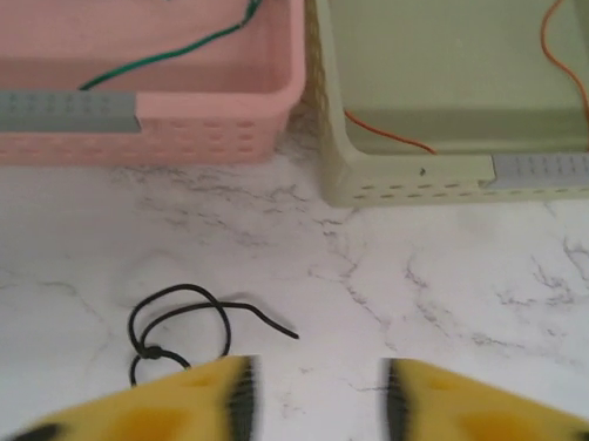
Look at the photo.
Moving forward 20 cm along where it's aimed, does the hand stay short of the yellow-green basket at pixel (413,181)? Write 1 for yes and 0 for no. 0
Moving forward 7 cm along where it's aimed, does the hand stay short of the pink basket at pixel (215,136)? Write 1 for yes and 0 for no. 1
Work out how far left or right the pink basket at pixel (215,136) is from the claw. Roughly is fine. Roughly 2 in to the left.
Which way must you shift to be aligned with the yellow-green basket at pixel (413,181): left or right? Right for the yellow-green basket at pixel (413,181).
